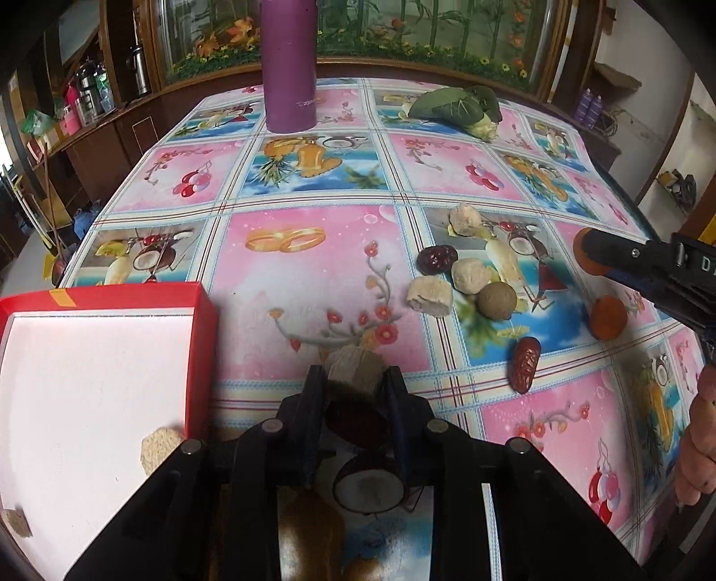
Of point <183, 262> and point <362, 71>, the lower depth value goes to point <183, 262>.
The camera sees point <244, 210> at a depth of 192 mm.
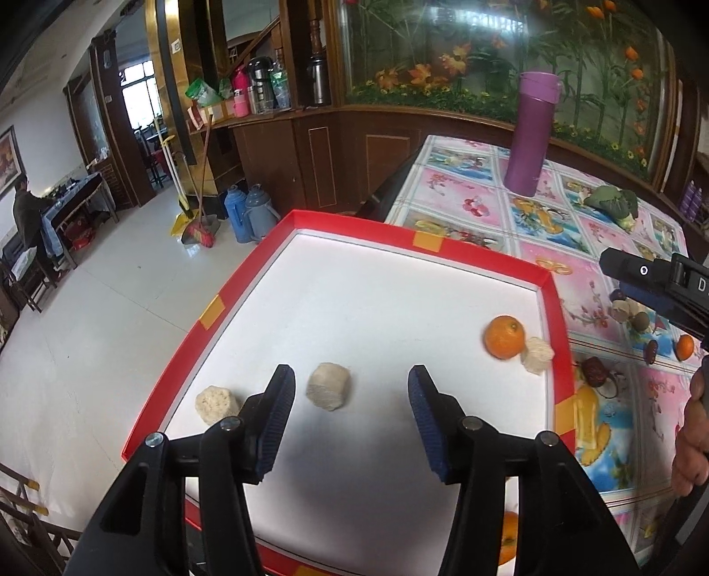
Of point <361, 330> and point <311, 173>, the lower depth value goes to point <361, 330>.
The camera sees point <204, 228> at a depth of 1668 mm.
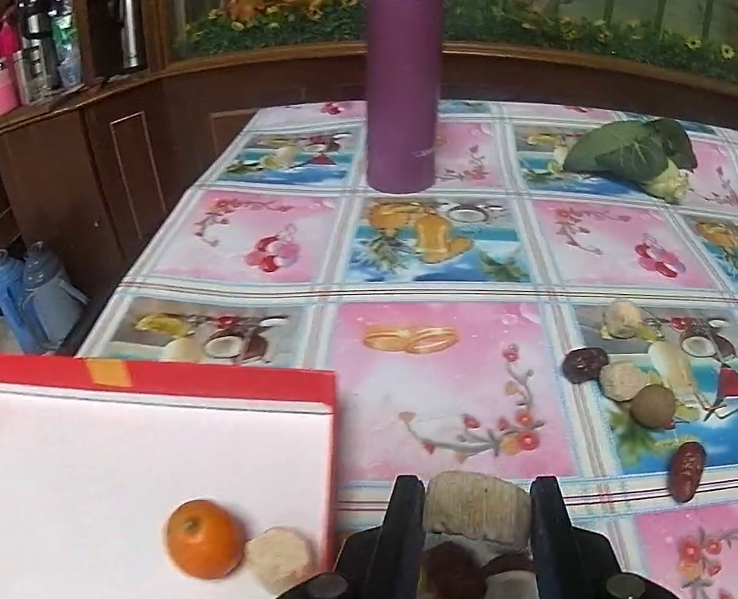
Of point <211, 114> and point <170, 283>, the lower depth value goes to point <170, 283>.
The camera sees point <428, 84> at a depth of 387 mm.
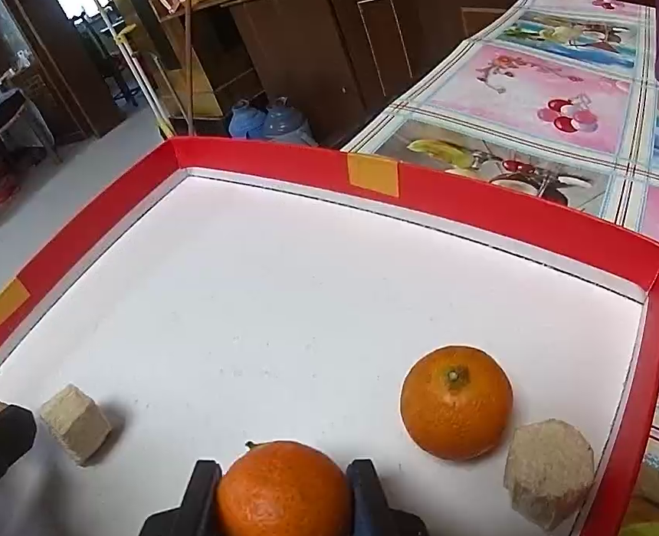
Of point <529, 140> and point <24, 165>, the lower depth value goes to point <529, 140>.
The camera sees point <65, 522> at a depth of 129 mm.
